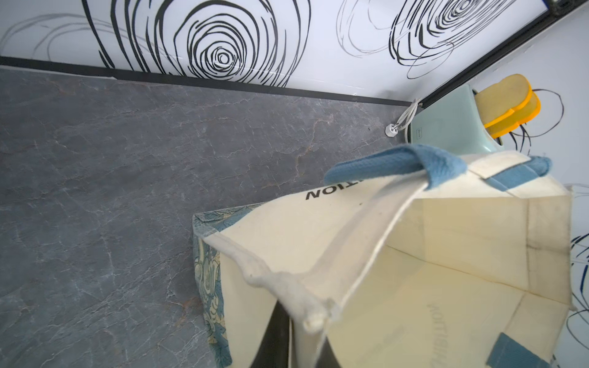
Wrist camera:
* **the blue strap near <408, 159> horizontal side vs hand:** right
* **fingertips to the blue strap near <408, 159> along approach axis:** 2 cm
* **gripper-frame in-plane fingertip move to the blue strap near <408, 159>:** right by 5 cm, up by 6 cm
